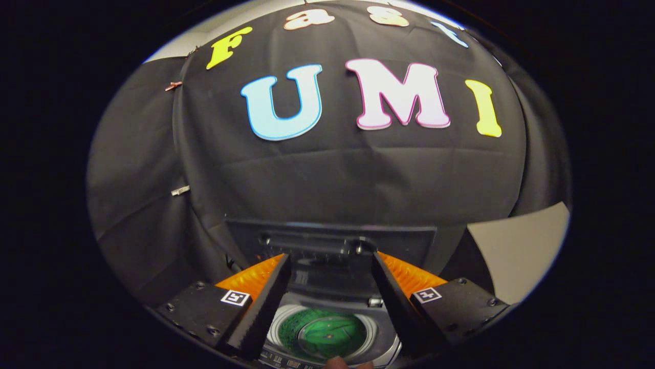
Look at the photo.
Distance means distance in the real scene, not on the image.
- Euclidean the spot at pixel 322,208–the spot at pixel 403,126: 452 mm
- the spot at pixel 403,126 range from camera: 493 mm
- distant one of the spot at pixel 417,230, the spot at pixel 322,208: the spot at pixel 322,208
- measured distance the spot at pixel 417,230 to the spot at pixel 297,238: 185 mm
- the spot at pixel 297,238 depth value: 259 mm
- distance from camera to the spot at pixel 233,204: 699 mm
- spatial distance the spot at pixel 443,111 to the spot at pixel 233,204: 1000 mm
